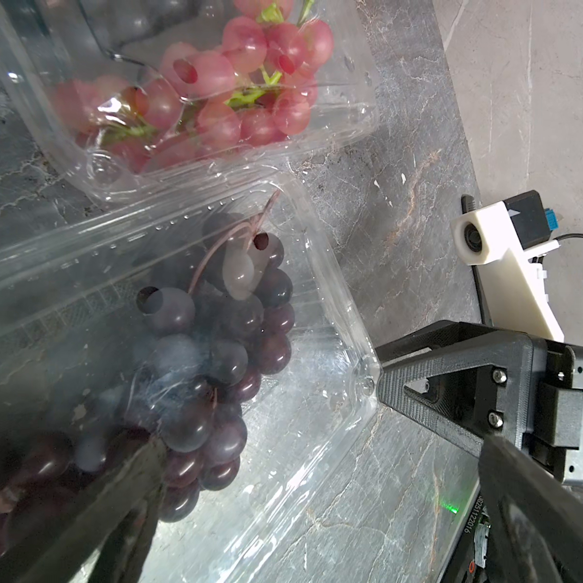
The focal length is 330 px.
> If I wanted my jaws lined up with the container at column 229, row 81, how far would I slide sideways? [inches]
Left 1.6 inches.
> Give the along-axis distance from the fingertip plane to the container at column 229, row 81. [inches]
3.8 inches.
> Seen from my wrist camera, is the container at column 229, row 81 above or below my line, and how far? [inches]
Up 3.8 inches.
